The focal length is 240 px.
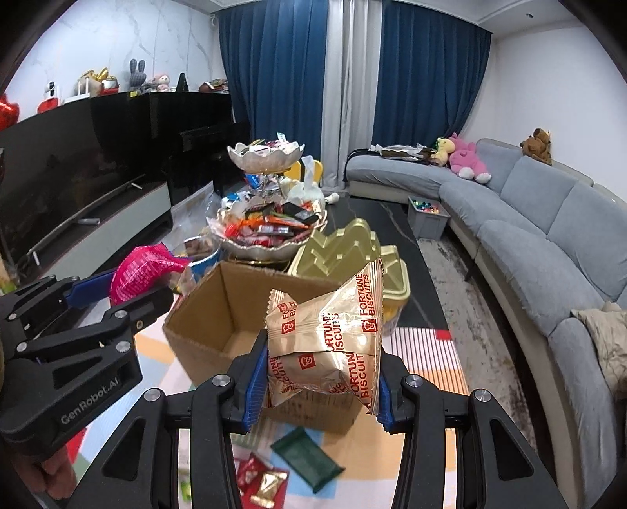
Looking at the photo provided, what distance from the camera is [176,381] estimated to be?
1.056ft

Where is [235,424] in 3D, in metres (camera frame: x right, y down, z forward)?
(-0.026, 0.049, 0.062)

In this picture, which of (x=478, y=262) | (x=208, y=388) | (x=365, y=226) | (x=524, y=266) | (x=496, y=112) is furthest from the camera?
(x=496, y=112)

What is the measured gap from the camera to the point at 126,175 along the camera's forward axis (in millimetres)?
1244

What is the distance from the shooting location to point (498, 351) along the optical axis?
81.2cm

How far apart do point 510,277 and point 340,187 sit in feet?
6.488

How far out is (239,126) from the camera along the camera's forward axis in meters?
2.046

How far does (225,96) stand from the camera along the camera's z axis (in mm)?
2015

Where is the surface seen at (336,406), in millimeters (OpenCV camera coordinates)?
(19, 137, 213)

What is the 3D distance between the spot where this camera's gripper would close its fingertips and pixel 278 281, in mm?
211

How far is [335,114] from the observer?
2.106 meters

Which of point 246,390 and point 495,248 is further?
point 495,248

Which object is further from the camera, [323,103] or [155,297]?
[323,103]

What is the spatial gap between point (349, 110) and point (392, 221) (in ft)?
6.201

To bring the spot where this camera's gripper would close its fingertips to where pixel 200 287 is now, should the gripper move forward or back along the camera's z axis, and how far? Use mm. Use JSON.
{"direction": "forward", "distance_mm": 172}

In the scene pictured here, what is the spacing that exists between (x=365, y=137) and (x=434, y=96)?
94.8 centimetres

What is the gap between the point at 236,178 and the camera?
7.256ft

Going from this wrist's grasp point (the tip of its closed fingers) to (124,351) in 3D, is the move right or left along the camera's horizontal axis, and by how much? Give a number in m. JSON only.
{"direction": "left", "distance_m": 0.077}

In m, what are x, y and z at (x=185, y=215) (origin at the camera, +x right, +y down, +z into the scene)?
(-0.325, -0.133, 0.525)

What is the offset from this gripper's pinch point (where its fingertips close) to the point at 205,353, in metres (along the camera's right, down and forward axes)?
(-0.113, 0.048, 0.087)

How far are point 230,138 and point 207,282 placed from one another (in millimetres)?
2147

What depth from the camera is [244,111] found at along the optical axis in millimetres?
2200

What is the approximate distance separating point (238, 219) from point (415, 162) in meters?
1.851

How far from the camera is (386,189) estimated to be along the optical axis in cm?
174.7

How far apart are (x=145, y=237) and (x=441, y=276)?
6.335 ft

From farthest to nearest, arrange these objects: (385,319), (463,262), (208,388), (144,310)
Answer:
1. (463,262)
2. (385,319)
3. (144,310)
4. (208,388)

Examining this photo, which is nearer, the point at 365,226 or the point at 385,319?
the point at 365,226
